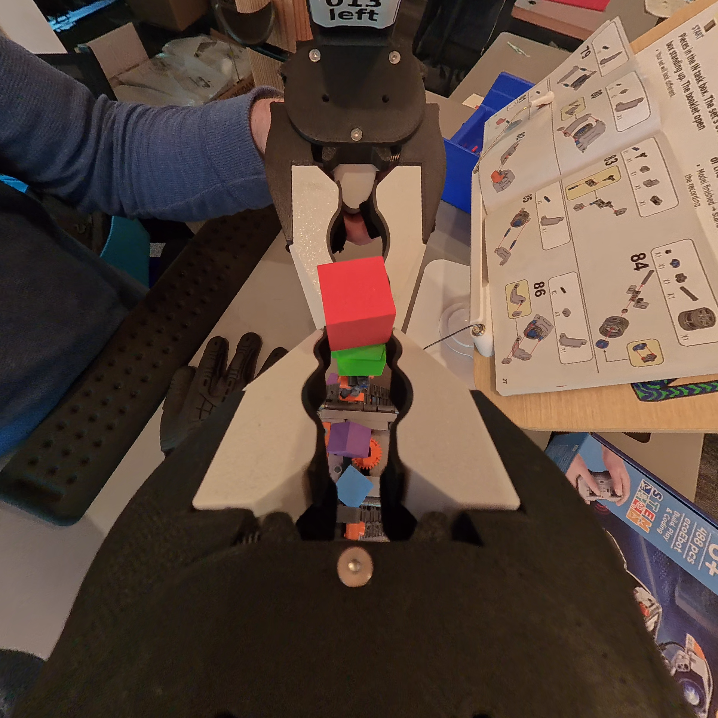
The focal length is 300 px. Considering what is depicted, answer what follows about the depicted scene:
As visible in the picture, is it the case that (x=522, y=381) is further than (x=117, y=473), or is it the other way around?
(x=117, y=473)

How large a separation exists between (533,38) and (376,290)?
6.945ft

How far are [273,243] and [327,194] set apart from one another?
370 mm

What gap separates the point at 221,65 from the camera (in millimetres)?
2055

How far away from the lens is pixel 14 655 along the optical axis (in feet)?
0.49

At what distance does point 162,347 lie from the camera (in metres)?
0.40

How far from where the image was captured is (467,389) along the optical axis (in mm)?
94

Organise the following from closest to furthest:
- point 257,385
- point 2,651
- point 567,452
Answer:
point 257,385 → point 2,651 → point 567,452

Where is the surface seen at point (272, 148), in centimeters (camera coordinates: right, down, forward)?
(-4.5, -11.0, 15.7)

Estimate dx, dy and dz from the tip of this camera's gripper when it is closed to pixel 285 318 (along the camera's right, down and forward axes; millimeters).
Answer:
(-109, -44, 292)

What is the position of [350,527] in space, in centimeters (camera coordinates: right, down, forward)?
(-0.5, 9.7, 17.3)

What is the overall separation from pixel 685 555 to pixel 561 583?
410mm

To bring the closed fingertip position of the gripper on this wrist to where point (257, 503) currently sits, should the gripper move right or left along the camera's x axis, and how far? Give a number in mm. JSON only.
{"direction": "left", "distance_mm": 22}

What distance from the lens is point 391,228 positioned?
16.1 cm

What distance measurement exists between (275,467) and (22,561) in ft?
1.55

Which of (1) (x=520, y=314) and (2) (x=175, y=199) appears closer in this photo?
(1) (x=520, y=314)

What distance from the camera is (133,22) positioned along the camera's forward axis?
7.280 feet

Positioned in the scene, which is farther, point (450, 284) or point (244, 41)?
point (244, 41)

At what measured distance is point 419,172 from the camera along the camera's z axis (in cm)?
16.0

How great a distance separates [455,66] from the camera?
1.69 metres

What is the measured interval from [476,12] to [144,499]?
92.72 inches

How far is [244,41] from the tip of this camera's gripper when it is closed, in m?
0.73

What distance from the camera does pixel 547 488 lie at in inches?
2.59

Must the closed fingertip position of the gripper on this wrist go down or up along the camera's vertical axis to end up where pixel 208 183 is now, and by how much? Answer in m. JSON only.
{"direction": "up", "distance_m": 0.155}

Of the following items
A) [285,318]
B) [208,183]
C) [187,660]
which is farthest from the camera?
[285,318]

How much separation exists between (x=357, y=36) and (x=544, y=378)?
0.745 ft

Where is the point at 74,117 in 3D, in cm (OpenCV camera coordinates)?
(-27.3, -23.2, 29.0)
